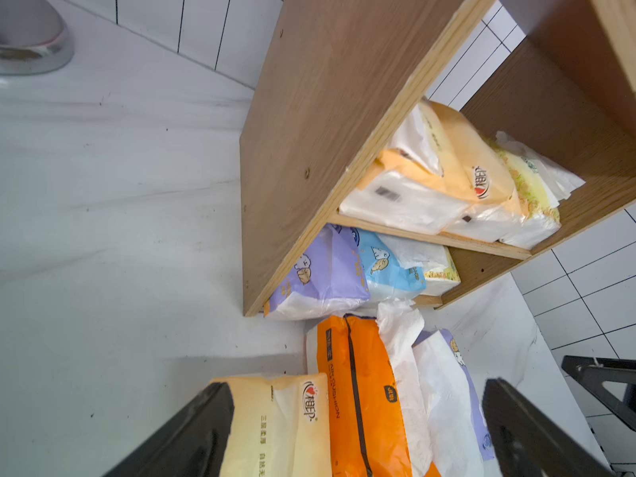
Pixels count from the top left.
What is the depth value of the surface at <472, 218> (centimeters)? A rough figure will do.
Roughly 21 centimeters

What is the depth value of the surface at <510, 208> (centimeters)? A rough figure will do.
Roughly 22 centimeters

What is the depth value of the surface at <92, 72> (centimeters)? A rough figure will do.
Roughly 35 centimeters

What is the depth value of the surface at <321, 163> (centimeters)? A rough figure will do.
Roughly 17 centimeters

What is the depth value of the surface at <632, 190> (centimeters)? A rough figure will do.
Roughly 24 centimeters

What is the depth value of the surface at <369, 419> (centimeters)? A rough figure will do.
Roughly 21 centimeters

